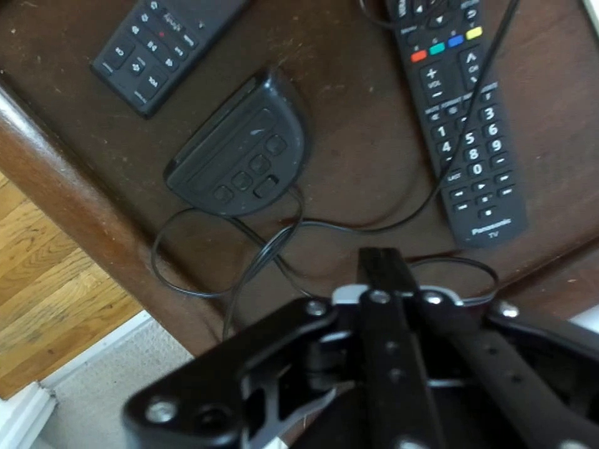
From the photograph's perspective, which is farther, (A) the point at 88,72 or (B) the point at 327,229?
(B) the point at 327,229

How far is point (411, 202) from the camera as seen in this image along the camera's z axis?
1.089 feet

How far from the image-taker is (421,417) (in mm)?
75

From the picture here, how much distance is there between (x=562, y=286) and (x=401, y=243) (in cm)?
12.3

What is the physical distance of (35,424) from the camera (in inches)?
47.27

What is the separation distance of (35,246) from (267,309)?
951 mm

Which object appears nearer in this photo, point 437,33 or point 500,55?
point 437,33

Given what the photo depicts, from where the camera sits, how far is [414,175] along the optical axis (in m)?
0.323

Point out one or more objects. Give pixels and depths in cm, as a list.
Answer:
- long black remote (472, 149): 28.6 cm
- tabletop (352, 168): 32.1 cm

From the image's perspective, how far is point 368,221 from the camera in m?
0.338

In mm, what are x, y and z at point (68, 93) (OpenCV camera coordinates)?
(-151, -86, 298)

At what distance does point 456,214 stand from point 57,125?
27.5cm

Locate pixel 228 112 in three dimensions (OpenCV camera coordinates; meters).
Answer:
(-0.043, -0.068, 0.276)

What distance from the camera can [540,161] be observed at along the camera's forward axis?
0.317 meters

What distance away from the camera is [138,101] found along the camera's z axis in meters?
0.284

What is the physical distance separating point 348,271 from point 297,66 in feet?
0.513

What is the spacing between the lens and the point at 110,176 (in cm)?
32.2

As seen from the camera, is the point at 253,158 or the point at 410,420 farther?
the point at 253,158
